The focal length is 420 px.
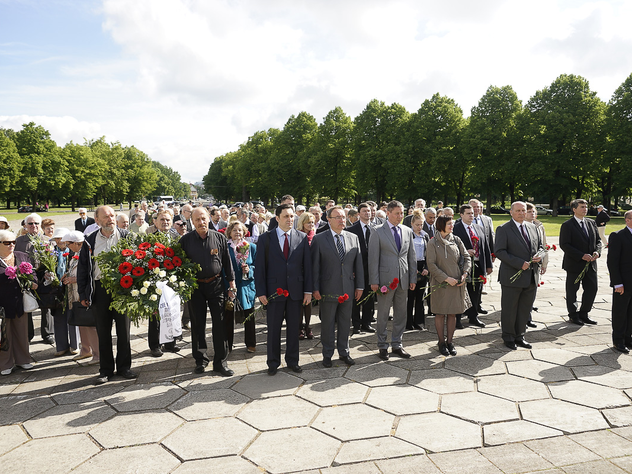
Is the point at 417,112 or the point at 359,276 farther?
the point at 417,112

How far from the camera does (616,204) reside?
47603 mm

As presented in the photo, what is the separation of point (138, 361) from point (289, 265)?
2.65 meters

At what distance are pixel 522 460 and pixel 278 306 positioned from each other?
3.10m

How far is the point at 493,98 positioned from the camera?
39.3 m

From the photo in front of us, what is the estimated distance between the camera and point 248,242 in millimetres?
6387

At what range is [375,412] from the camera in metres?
4.23

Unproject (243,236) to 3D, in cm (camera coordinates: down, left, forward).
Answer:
(0, 113, 653)

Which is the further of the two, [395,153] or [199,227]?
[395,153]

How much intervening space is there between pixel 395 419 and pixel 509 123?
40416 millimetres

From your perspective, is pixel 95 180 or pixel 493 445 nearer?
pixel 493 445

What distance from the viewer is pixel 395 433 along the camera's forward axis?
3.83 m

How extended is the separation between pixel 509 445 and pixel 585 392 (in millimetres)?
1622

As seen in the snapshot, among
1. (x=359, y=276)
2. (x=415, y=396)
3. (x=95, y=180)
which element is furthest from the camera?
(x=95, y=180)

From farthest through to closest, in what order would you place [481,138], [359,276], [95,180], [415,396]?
1. [95,180]
2. [481,138]
3. [359,276]
4. [415,396]

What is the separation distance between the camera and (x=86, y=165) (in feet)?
198

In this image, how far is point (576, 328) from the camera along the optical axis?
7.00m

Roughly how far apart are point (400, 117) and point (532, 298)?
125 feet

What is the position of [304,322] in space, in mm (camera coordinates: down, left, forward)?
(1573, 217, 7736)

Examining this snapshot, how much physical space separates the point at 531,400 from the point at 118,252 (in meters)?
5.01

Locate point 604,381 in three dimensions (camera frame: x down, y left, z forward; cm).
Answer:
(170, -339, 485)

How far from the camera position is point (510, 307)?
20.1ft

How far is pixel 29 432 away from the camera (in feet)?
13.1
